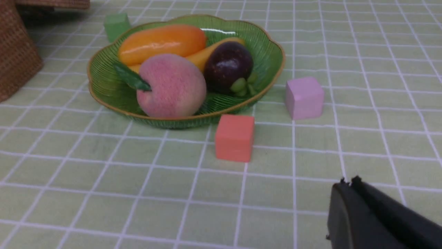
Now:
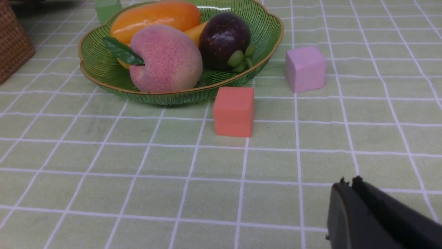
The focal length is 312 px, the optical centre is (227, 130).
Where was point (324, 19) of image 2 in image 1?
[324, 46]
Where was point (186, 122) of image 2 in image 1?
[188, 144]
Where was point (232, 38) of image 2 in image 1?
[236, 66]
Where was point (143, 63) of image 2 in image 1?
[150, 89]
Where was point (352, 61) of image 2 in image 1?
[348, 90]
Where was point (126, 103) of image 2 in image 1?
[131, 122]
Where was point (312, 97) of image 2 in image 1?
[309, 125]
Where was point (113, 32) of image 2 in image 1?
[121, 53]
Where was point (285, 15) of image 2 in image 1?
[287, 39]
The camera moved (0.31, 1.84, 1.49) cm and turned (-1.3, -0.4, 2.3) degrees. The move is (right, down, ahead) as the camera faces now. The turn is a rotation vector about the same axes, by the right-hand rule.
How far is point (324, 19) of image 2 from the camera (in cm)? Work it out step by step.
Match in image 1: (324, 46)
Lens distortion: small
Without the rotation = (324, 46) rotated by (1.3, 0.4, -2.3) degrees = (323, 34)
Disparity in y = 34 - 19 = 15 px
Pixels from centre = 34 - 130 = -96 px
Depth = (focal length * move down - pixels from centre * move ahead) / disparity = (312 * 1.84 - (-96) * 1.49) / 15 = (574.08 - (-143.04)) / 15 = 717.12 / 15 = 47.8 cm
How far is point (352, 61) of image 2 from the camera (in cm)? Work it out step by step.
Match in image 1: (348, 90)
Lens distortion: small
Without the rotation = (348, 90) rotated by (1.3, 0.4, -2.3) degrees = (349, 78)
Disparity in y = 78 - 61 = 17 px
Pixels from centre = 78 - 130 = -52 px
Depth = (focal length * move down - pixels from centre * move ahead) / disparity = (312 * 1.84 - (-52) * 1.49) / 17 = (574.08 - (-77.48)) / 17 = 651.56 / 17 = 38.3 cm
